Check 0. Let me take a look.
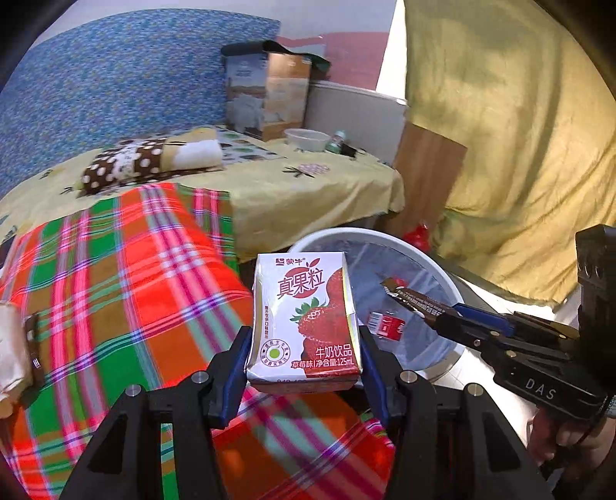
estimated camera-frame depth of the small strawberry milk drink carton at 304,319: 11 cm
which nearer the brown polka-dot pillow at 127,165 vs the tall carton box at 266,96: the brown polka-dot pillow
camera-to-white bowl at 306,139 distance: 99 cm
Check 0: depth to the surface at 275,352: 10 cm
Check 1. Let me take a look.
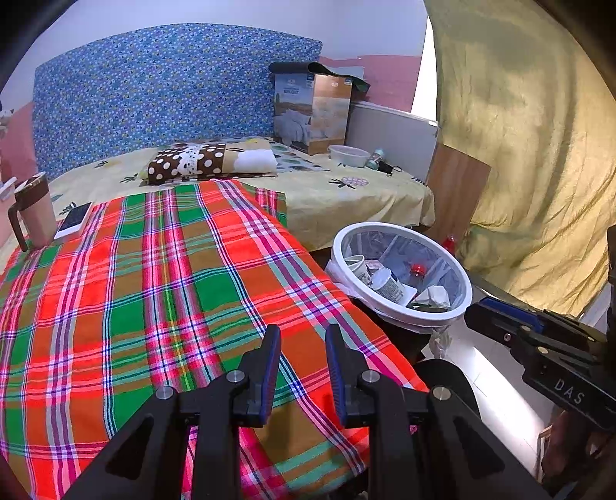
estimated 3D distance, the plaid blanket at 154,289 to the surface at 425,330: 33 cm
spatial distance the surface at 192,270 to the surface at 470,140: 124 cm
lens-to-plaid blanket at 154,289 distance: 23 cm
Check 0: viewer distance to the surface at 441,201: 89 cm
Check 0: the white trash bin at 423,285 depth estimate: 34 cm
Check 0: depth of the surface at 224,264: 26 cm
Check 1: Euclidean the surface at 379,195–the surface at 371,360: 79 cm
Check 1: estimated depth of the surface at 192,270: 26 cm
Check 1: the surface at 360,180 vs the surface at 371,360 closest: the surface at 371,360
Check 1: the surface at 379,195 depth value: 86 cm
